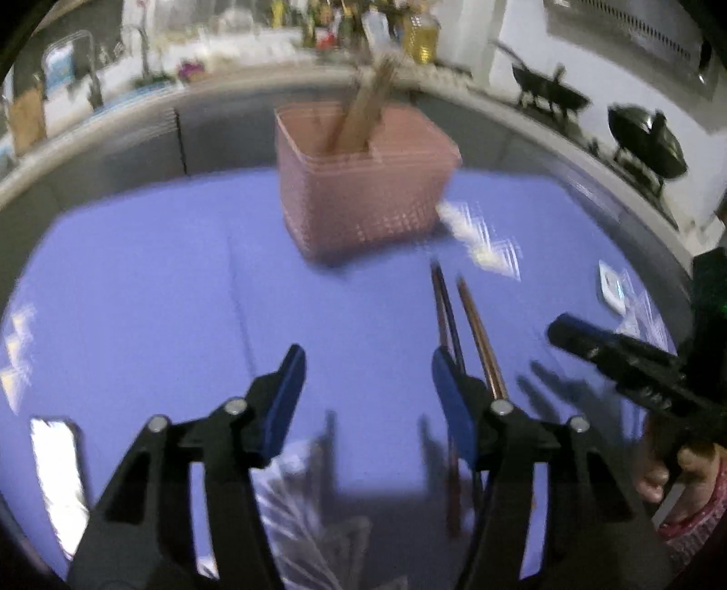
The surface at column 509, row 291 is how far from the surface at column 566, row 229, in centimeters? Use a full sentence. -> The estimated distance from the surface at column 509, row 291 to the surface at column 566, row 229 is 27.2 centimeters.
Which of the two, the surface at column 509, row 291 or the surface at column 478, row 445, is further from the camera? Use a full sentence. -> Measured from the camera, the farther of the surface at column 509, row 291 and the surface at column 478, row 445 is the surface at column 509, row 291.
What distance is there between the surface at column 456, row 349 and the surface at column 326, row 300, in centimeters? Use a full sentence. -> The distance separating the surface at column 456, row 349 and the surface at column 326, row 300 is roughly 11.9 centimeters.
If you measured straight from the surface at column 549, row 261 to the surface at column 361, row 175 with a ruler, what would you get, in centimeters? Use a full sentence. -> The surface at column 549, row 261 and the surface at column 361, row 175 sit about 30.0 centimeters from each other.
